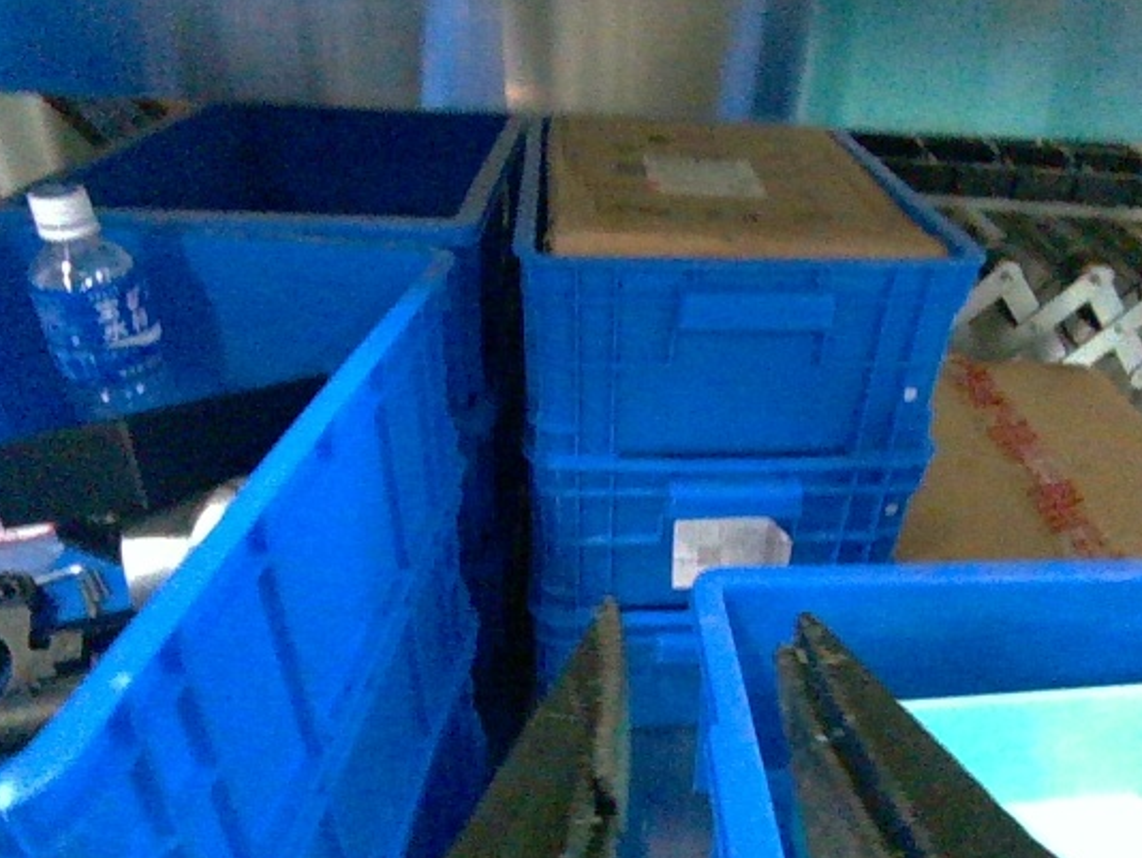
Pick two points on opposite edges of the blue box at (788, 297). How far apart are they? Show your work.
Actual size ~ 30.0 cm
Opposite edges: (525, 290), (961, 302)
Apparent size = sqrt((961 - 525)**2 + (302 - 290)**2) = 436 px
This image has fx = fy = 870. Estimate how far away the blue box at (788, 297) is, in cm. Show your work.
Depth = focal length * actual size / apparent size = 870 * 30.0 / 436 = 59.9 cm
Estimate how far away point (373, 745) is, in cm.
49.1
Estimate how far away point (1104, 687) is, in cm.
52.4
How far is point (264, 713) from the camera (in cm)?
35.6
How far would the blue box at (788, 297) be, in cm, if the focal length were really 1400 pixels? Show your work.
Depth = focal length * actual size / apparent size = 1400 * 30.0 / 436 = 96.3 cm
